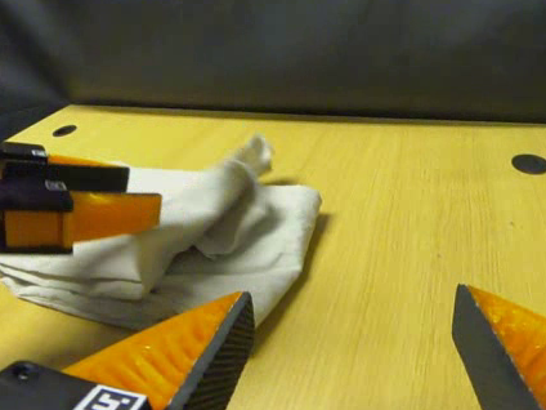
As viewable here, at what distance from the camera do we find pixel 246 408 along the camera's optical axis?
0.977ft

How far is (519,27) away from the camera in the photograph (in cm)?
46.9

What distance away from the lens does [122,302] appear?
376mm

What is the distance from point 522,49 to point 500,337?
0.57m

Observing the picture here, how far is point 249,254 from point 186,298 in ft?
0.27

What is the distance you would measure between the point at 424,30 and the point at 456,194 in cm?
28.5

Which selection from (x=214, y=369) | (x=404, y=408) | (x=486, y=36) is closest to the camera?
(x=214, y=369)

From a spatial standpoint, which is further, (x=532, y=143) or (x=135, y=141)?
(x=135, y=141)

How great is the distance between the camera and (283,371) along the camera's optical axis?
32.3 cm

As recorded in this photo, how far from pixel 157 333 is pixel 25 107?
1.08m

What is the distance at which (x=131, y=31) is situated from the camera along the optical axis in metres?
0.69

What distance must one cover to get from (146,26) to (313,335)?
64.5 cm

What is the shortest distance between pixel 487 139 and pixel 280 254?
15.47 inches

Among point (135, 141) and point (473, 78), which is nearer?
point (473, 78)

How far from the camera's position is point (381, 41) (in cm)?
57.0

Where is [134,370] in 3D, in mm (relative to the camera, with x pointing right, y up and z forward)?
(-40, -54, 106)

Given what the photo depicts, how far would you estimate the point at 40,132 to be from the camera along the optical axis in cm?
88.6

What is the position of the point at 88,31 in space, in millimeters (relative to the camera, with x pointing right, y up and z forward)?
(-392, 367, 718)

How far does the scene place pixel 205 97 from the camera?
2.467 ft

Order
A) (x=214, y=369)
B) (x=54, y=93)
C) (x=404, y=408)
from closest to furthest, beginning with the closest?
(x=214, y=369) < (x=404, y=408) < (x=54, y=93)

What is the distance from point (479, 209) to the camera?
445 millimetres

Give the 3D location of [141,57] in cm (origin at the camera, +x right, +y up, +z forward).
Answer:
(-26.5, 30.4, 72.7)
